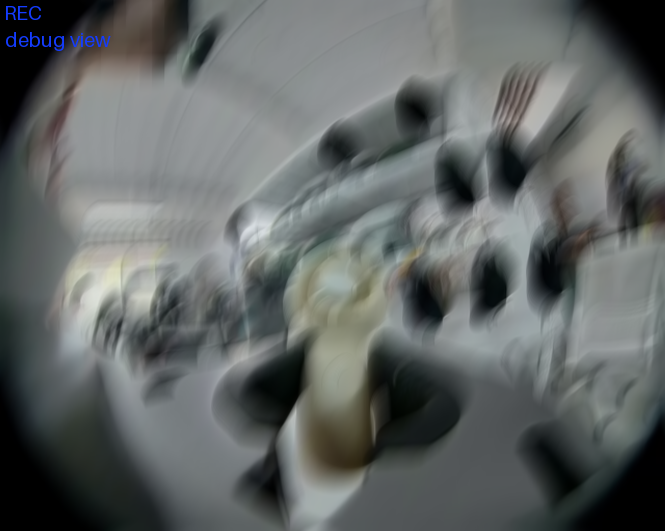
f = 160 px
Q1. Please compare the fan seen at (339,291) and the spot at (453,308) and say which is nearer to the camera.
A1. The fan seen at (339,291).

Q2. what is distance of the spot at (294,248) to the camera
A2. 164.0 centimeters.

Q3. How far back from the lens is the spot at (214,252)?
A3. 346.3 centimeters.

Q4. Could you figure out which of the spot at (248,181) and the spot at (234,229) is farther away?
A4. The spot at (248,181).

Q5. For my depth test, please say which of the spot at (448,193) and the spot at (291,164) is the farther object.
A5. The spot at (291,164).

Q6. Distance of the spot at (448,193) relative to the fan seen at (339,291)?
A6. 61.7 centimeters.

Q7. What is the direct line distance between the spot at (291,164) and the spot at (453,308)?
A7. 149.3 centimeters.

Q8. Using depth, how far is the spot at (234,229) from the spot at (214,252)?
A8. 319.1 centimeters.

